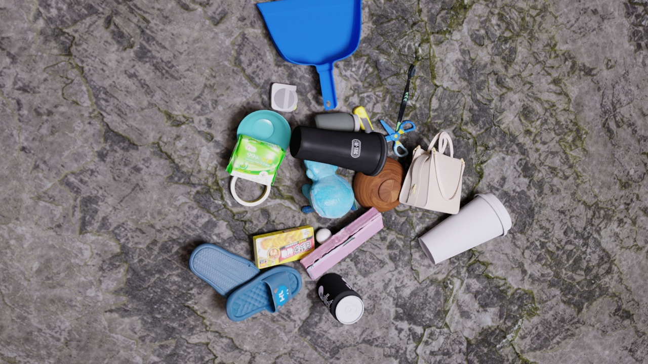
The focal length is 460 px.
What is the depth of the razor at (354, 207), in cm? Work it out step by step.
Edges: (301, 210), (357, 205)
Physical size across the line of sight ≈ 14.1 cm
Apparent size = √((357 - 301)² + (210 - 205)²) = 56 px
Distance from the camera = focal length × physical size / apparent size = 460 × 14.1 / 56 = 115.8 cm
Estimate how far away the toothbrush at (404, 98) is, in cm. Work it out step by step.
Edges: (413, 64), (396, 131)
Physical size across the line of sight ≈ 17.6 cm
Apparent size = √((413 - 396)² + (131 - 64)²) = 69 px
Distance from the camera = focal length × physical size / apparent size = 460 × 17.6 / 69 = 117.3 cm
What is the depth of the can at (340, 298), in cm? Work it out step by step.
Edges: (319, 278), (359, 319)
Physical size across the line of sight ≈ 14.0 cm
Apparent size = √((359 - 319)² + (319 - 278)²) = 57 px
Distance from the camera = focal length × physical size / apparent size = 460 × 14.0 / 57 = 113.0 cm
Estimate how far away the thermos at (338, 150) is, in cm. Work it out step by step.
Edges: (290, 140), (386, 156)
Physical size across the line of sight ≈ 22.3 cm
Apparent size = √((386 - 290)² + (156 - 140)²) = 97 px
Distance from the camera = focal length × physical size / apparent size = 460 × 22.3 / 97 = 105.8 cm
